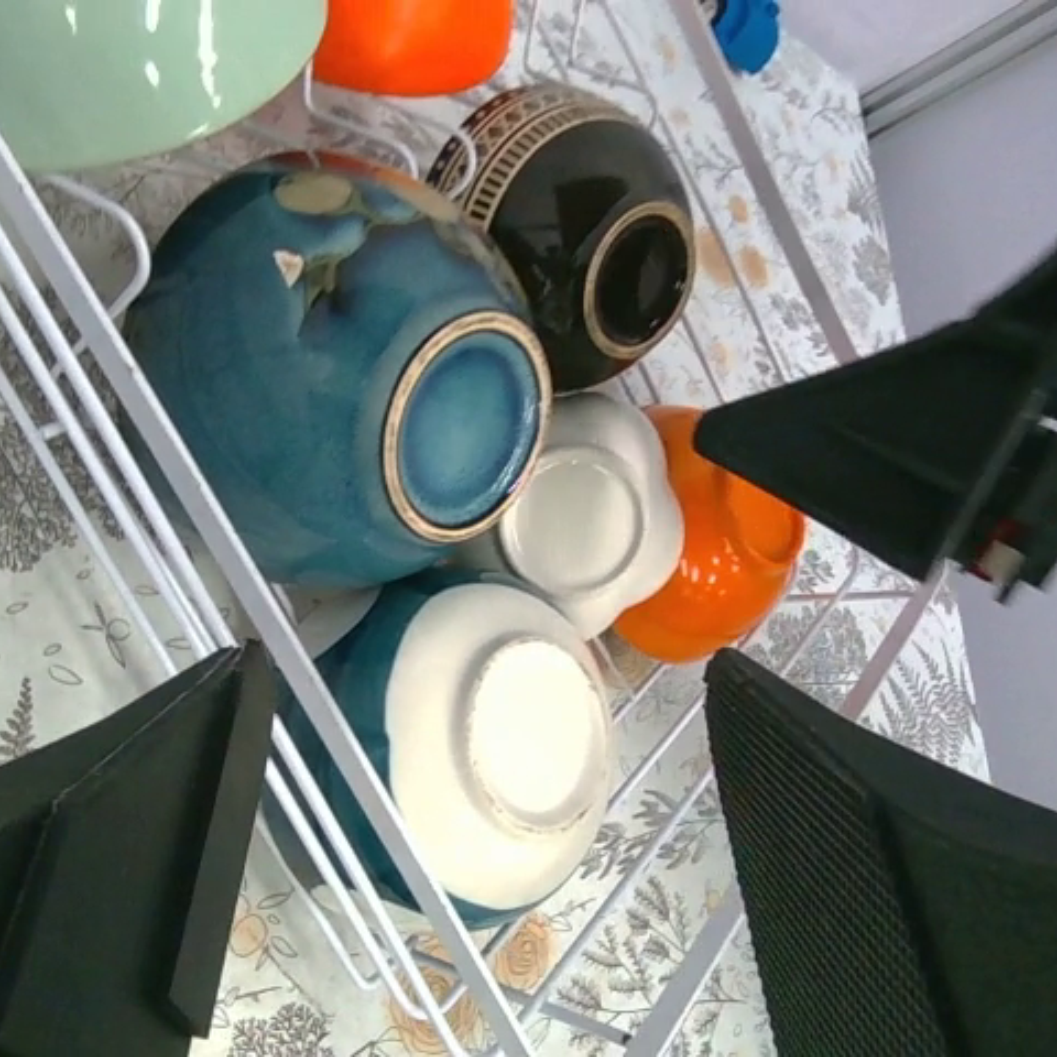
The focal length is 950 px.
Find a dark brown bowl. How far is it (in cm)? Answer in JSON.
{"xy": [582, 221], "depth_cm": 31.3}
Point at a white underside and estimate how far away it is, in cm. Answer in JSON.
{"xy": [494, 738], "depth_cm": 25.6}
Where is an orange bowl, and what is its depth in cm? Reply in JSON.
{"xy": [736, 562], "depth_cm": 37.2}
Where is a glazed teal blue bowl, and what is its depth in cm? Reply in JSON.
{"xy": [318, 397], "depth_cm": 21.4}
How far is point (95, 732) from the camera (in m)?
0.105
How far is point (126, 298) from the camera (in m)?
0.222
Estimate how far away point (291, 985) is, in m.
0.297
